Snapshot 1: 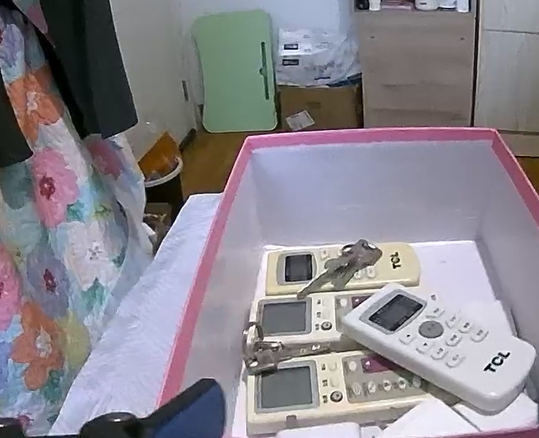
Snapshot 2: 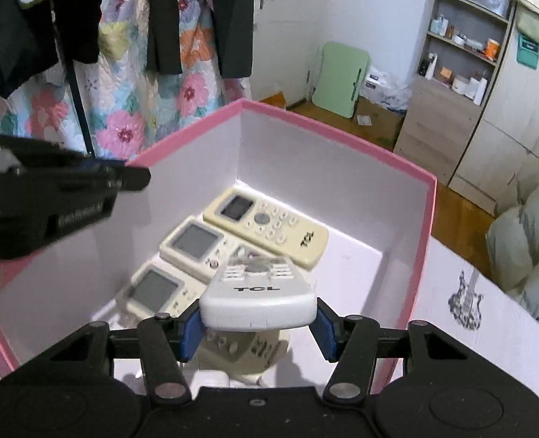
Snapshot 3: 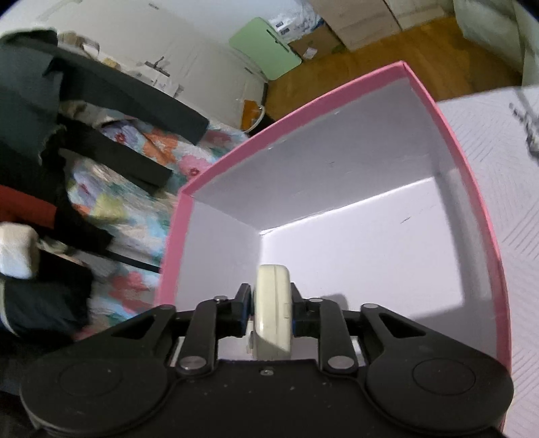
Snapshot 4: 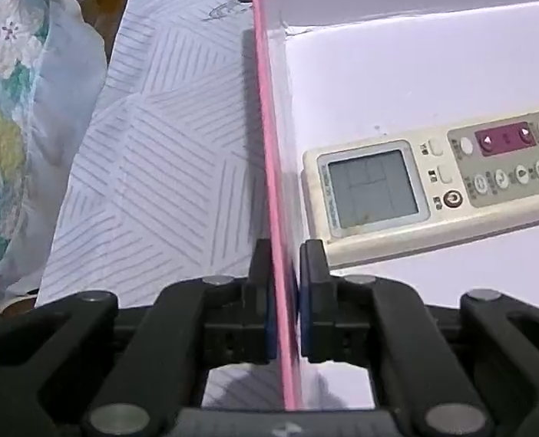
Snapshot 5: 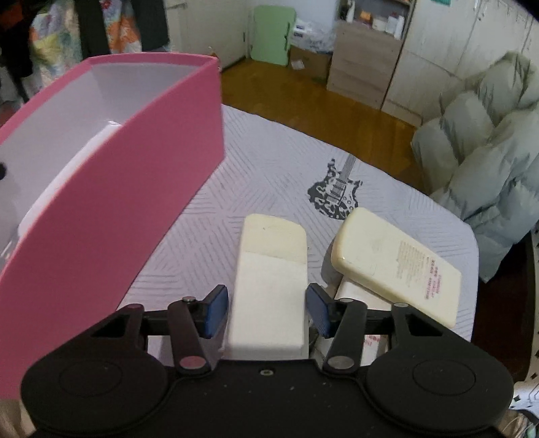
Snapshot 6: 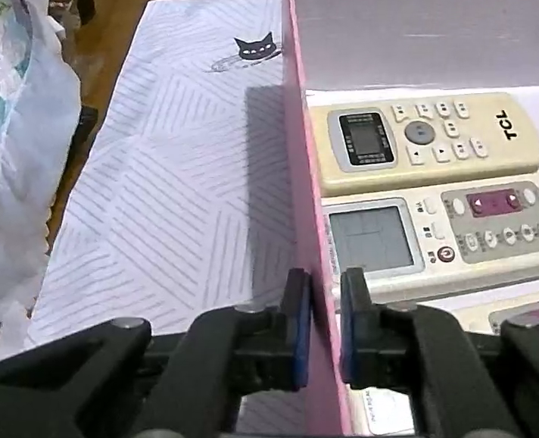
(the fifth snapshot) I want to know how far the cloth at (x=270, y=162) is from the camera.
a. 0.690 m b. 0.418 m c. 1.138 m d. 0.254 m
d. 0.254 m
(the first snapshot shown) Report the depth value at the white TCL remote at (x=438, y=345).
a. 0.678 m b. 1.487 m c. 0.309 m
c. 0.309 m
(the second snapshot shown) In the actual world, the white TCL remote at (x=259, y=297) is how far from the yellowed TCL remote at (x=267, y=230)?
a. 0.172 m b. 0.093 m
a. 0.172 m
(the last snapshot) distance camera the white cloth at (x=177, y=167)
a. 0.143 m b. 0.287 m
b. 0.287 m
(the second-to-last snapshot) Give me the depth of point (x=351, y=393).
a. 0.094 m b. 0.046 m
b. 0.046 m
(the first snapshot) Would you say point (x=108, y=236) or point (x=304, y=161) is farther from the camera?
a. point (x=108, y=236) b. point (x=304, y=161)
a. point (x=108, y=236)
